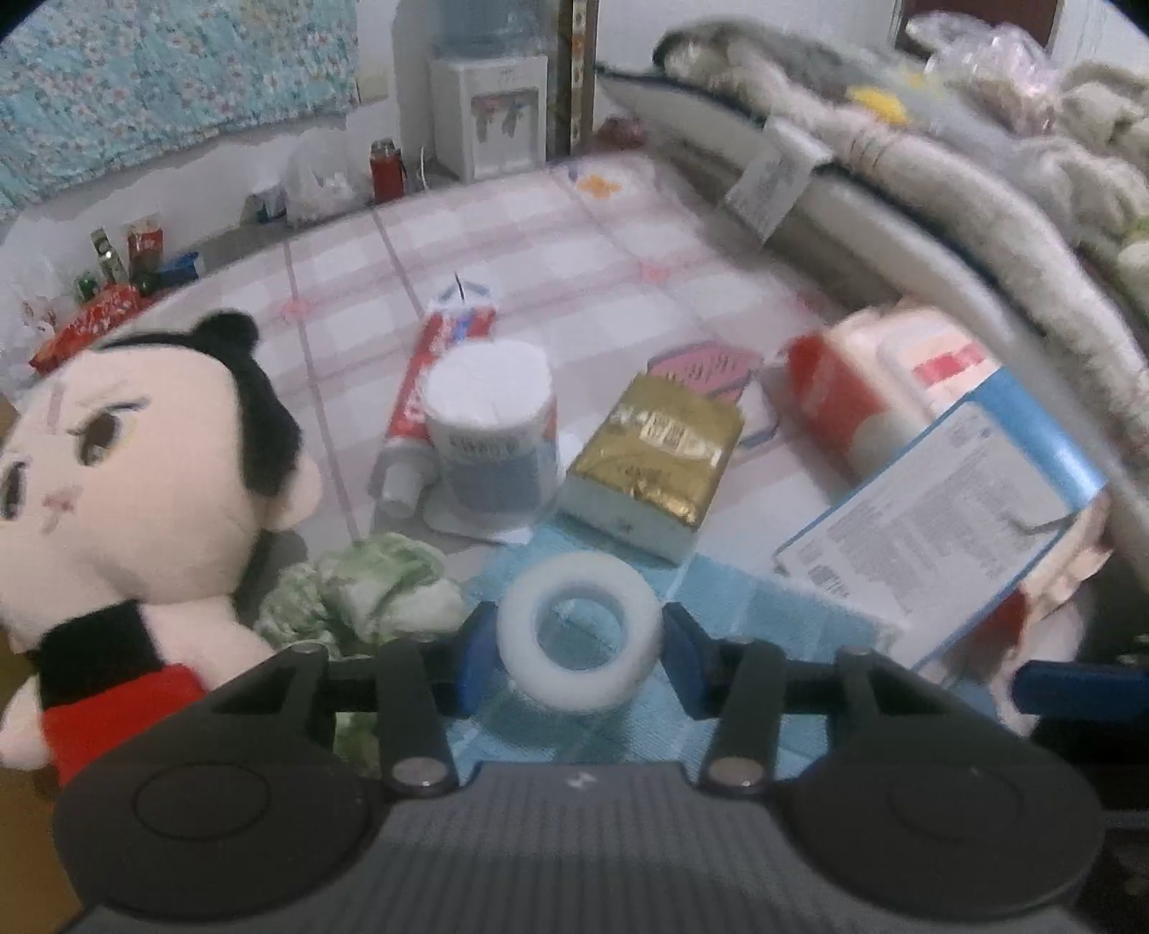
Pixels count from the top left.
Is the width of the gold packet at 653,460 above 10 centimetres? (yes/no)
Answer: no
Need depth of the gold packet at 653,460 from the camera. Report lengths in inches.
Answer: 7.9 inches
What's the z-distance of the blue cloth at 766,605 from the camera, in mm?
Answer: 191 millimetres
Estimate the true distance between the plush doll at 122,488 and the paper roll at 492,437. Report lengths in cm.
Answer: 12.7 centimetres
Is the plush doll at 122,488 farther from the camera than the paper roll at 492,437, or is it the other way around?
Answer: the paper roll
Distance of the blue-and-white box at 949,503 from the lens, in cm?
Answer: 17.4 centimetres
